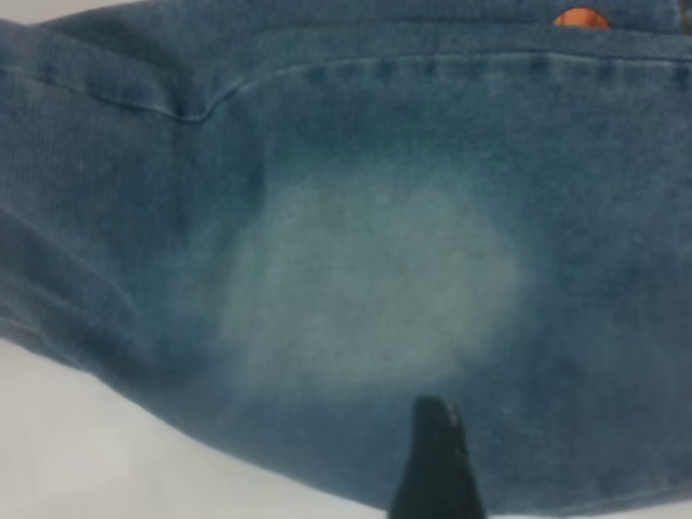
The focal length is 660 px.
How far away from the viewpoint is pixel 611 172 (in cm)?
25.2

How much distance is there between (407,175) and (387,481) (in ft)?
0.398

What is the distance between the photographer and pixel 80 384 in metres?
0.360

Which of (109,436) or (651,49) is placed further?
(109,436)

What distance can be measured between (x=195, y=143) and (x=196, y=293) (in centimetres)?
6.8

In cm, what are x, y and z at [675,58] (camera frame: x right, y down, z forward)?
(12.8, -7.9, 25.4)

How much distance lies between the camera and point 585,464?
24.4 centimetres

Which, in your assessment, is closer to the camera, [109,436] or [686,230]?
[686,230]

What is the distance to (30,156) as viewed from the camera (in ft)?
0.932

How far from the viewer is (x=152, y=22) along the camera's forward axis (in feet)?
1.047

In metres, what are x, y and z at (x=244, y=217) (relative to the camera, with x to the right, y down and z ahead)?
(-0.040, -0.020, 0.281)

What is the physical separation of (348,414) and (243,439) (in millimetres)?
49

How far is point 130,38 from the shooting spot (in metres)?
0.320

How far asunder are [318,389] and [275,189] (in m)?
0.084

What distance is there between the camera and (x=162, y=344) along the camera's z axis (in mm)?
286

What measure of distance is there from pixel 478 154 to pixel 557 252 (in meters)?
0.048

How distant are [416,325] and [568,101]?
0.104 meters

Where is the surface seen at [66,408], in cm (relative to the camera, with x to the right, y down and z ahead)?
(-14.7, 7.8, 35.9)

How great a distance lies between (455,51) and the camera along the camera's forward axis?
260 millimetres

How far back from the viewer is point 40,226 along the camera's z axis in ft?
0.940
